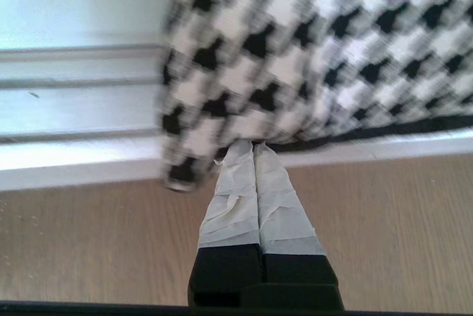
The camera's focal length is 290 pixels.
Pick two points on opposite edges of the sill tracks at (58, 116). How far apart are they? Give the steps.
Real size ~ 10.8 cm
Opposite edges: (56, 51), (62, 184)
Size in the image = sqrt((62 - 56)**2 + (184 - 51)**2) = 133 px
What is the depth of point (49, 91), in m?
0.21
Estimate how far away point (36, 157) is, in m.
0.21
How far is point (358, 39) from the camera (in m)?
0.13
